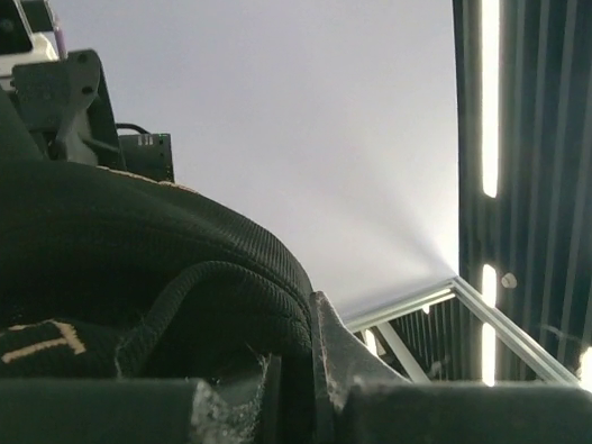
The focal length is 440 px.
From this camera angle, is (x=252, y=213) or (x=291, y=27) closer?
(x=291, y=27)

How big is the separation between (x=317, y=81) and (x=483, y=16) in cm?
200.0

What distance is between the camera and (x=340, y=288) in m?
0.948

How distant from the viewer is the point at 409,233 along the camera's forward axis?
93.9cm

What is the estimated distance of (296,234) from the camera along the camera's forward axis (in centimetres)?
87.2

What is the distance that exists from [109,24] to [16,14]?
15.21 inches

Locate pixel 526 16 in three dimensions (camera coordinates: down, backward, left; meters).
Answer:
(-1.008, -2.128, -1.130)

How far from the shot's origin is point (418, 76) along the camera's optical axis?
817 mm

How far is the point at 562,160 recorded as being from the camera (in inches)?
85.34

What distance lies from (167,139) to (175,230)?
0.323m

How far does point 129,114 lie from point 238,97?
17.8cm

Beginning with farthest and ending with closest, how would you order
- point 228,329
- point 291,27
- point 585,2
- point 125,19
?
1. point 585,2
2. point 291,27
3. point 125,19
4. point 228,329

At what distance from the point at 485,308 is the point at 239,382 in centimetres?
100.8

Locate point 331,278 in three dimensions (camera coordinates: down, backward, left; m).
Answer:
(0.121, -0.932, -0.077)

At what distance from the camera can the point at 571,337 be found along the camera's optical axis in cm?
246.3

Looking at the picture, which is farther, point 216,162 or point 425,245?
point 425,245

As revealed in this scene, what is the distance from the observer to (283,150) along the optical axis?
804mm

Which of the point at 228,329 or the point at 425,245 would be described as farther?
the point at 425,245

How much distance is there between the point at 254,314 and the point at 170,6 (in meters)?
0.698

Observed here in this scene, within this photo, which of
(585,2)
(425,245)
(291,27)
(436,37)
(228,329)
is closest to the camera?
(228,329)

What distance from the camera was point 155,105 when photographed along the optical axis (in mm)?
722

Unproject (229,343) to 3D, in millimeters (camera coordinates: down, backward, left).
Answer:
(27, -95, 14)

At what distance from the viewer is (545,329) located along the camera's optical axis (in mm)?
2629
